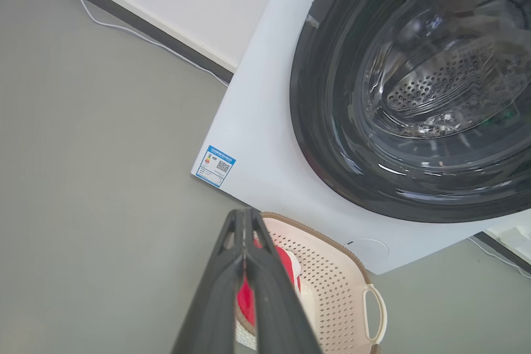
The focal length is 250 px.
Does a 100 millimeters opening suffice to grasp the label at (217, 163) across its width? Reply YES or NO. YES
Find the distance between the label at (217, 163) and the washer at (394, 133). 360 millimeters
